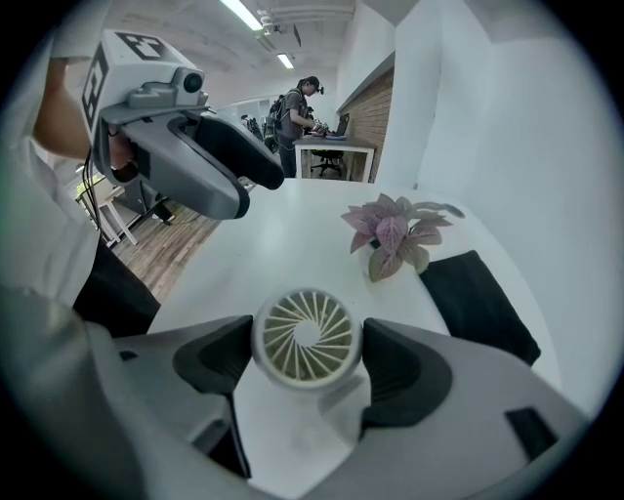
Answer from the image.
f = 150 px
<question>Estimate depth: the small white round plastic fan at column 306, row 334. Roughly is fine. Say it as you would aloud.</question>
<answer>seven centimetres</answer>
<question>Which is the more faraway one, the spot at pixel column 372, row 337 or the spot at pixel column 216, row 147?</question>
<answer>the spot at pixel column 216, row 147</answer>
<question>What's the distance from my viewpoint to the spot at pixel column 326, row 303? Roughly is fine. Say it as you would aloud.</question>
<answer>eight centimetres</answer>
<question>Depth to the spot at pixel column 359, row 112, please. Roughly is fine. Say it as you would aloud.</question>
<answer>one hundred seventy-five centimetres</answer>
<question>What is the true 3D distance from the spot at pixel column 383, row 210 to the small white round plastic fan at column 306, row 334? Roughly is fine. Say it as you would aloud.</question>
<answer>eleven centimetres</answer>
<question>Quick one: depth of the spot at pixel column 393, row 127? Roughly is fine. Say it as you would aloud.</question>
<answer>fifty-two centimetres</answer>
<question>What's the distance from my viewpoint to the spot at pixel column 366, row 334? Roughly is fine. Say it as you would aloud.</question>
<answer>seven centimetres</answer>
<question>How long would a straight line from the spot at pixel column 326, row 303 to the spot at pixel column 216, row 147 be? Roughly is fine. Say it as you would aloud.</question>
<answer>sixteen centimetres</answer>
